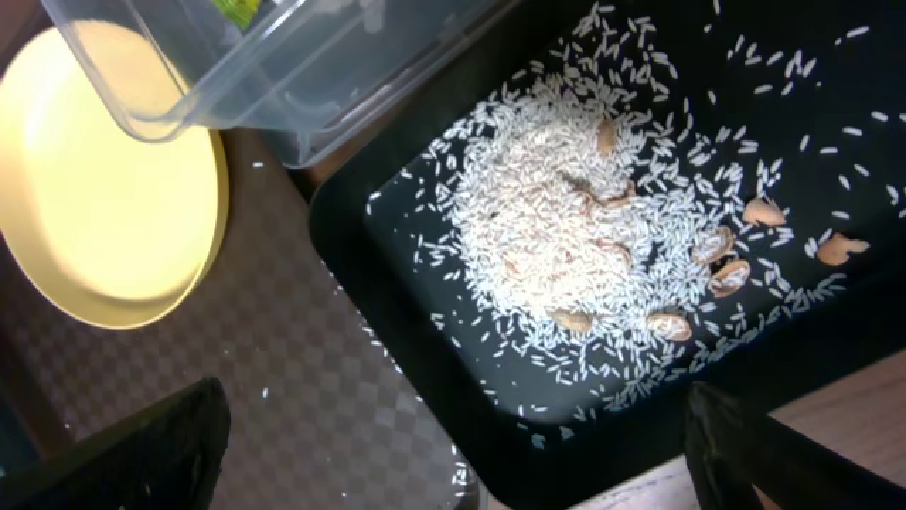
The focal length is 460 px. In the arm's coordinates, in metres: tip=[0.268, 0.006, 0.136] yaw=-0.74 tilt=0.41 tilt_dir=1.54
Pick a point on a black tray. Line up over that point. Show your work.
Black tray: pixel (818, 346)
Spot straight below the gripper: (527, 289)
Error right in the picture: about 0.120 m
Error up in the picture: about -0.013 m
Picture right, in the arm's axes = (cos(yaw), sin(yaw)) = (cos(-0.74), sin(-0.74)) = (0.738, -0.674)
Picture up, in the arm's axes = (-sin(yaw), cos(yaw)) = (0.674, 0.738)
Move = error right * picture right + error up * picture up = 0.120 * (0.738, -0.674) + (-0.013) * (0.674, 0.738) = (0.080, -0.090) m
Goal = tip + move = (0.268, 0.006) + (0.080, -0.090) = (0.348, -0.084) m
Length of the move = sqrt(0.080^2 + (-0.090)^2) = 0.120 m
Lined up before the move (within 0.02 m)? 0.120 >= 0.02, so no
